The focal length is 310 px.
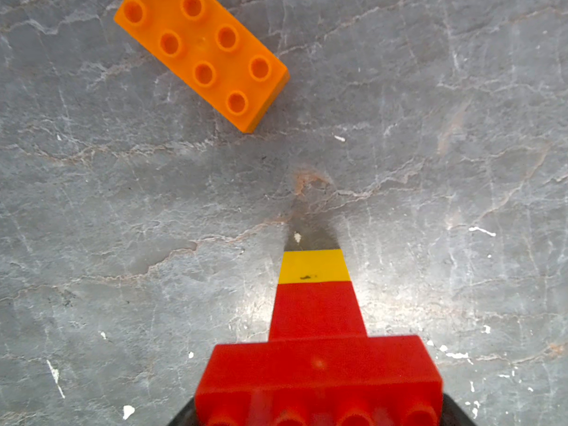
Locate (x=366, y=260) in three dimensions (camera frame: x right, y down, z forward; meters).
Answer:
(0.046, 0.025, 0.167)

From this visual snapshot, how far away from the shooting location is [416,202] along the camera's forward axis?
158 mm

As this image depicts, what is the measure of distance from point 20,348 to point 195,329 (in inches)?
3.92

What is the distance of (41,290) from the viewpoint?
18.6cm

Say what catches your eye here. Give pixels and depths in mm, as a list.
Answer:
- orange brick [201, 39]: 134 mm
- wide red brick [316, 369]: 86 mm

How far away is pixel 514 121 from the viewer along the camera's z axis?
0.476 ft

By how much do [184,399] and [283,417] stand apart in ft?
0.477

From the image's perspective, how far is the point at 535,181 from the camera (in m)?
0.150

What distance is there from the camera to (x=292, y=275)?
0.146 m

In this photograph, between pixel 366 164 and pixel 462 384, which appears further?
pixel 462 384

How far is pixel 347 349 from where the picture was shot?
9.1cm

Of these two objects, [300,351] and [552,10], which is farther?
[552,10]

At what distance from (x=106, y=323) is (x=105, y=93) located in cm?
11.5

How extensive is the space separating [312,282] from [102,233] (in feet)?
0.375

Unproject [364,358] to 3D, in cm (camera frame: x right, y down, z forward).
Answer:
(2.4, 3.9, 8.7)

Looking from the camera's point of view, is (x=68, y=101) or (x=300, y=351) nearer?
(x=300, y=351)

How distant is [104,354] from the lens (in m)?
0.192

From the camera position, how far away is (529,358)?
0.563 ft
